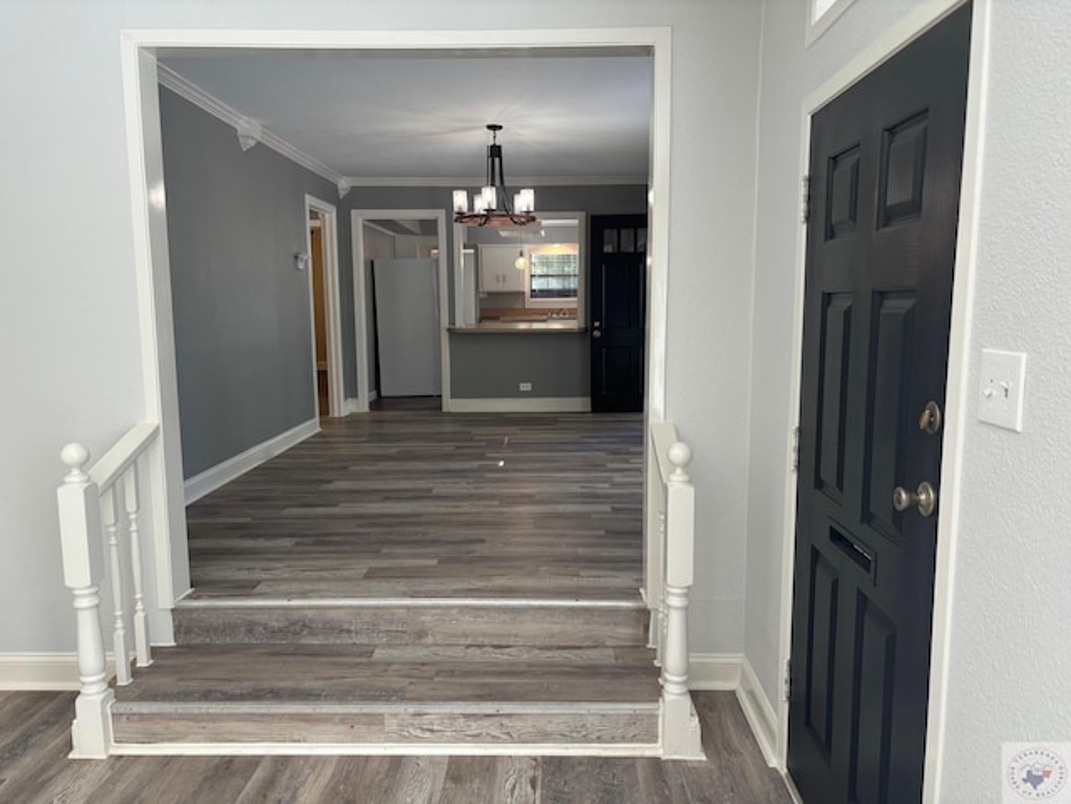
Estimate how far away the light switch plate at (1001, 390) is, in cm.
111.8
